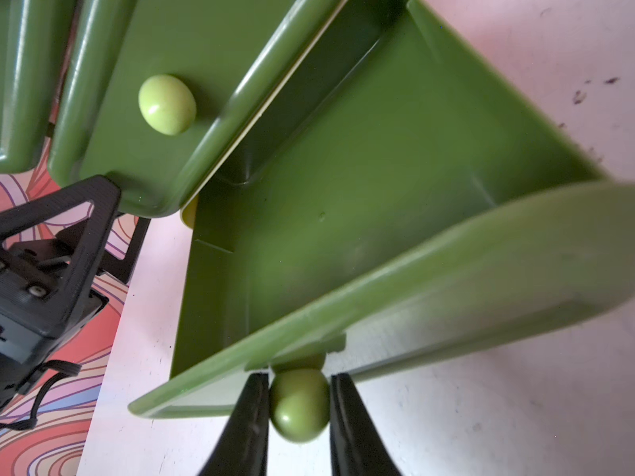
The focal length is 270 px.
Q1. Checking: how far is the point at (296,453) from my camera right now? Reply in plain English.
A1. It's about 161 mm away.

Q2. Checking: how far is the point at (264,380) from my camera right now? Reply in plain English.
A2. It's about 86 mm away.

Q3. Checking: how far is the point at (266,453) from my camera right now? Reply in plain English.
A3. It's about 79 mm away.

